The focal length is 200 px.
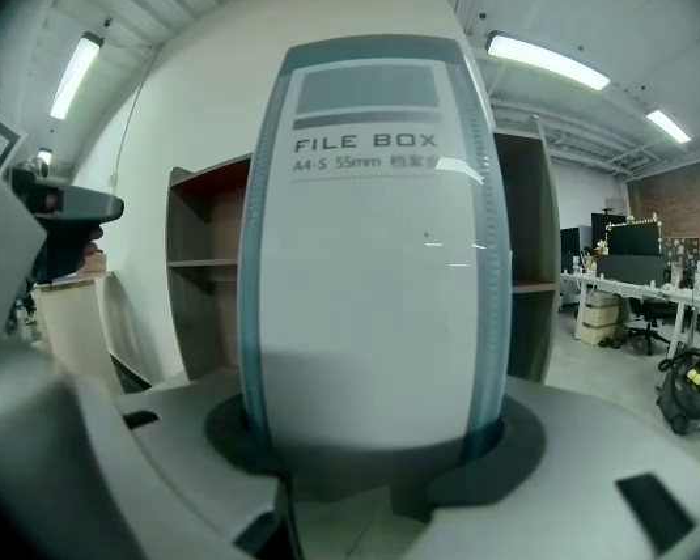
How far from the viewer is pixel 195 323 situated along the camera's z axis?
0.50m

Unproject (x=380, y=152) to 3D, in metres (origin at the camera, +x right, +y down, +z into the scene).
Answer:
(0.009, -0.040, 0.054)

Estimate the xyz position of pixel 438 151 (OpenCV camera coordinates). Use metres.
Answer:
(0.027, -0.041, 0.051)

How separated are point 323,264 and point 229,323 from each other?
0.62 metres

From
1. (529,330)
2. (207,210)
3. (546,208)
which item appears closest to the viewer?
(546,208)

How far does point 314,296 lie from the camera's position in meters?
0.06

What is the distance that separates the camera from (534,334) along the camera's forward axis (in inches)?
11.56

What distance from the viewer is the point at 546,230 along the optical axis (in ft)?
0.82

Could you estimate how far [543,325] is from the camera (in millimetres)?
267

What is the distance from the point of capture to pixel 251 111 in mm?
460

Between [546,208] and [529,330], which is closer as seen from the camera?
[546,208]

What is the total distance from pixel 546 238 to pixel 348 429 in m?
0.42

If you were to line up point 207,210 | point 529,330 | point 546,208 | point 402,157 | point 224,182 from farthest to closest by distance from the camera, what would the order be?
point 207,210, point 224,182, point 529,330, point 546,208, point 402,157

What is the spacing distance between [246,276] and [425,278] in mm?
55

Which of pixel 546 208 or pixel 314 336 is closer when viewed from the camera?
pixel 314 336

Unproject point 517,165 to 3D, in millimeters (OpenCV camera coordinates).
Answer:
(353, -243, 293)

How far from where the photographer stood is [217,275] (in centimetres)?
53.7

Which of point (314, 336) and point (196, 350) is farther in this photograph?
point (196, 350)

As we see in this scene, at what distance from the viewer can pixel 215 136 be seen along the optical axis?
1.635 feet

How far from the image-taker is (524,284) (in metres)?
0.26

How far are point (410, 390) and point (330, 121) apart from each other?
91 millimetres

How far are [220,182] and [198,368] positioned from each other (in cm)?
52.2

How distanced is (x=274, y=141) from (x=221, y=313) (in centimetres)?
63.1
